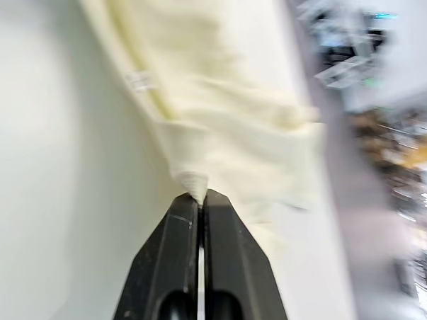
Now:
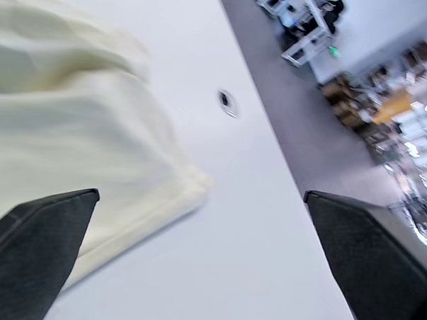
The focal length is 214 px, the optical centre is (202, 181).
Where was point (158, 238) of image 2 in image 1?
hidden
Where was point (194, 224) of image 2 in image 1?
hidden
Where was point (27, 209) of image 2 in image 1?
on the gripper
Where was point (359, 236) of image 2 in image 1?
on the gripper
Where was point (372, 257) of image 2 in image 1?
on the gripper
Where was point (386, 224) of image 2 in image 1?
on the gripper
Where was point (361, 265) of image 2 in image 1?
on the gripper
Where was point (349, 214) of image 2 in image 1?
on the gripper
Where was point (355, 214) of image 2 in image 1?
on the gripper
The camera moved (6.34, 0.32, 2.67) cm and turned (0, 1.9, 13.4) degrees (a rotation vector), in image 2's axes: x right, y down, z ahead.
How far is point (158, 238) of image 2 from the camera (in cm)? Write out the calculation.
In image 1: hidden, so can't triangulate
Depth ~ 19.9 cm
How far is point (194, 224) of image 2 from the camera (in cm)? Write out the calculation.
In image 1: hidden, so can't triangulate
Depth ~ 23.4 cm
